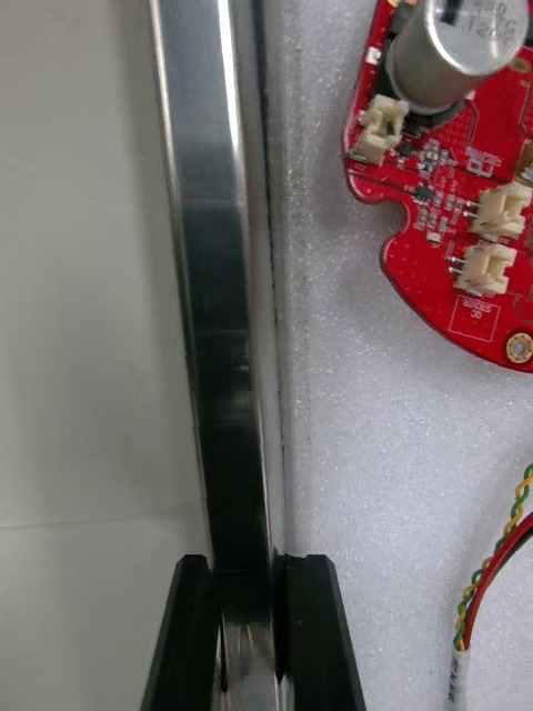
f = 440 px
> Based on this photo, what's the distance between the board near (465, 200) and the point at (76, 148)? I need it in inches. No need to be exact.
3
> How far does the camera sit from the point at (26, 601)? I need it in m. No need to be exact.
0.11
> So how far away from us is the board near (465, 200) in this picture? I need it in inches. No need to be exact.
3
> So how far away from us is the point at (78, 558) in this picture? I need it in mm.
112
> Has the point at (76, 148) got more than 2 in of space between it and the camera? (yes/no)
Yes
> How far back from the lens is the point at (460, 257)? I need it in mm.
81
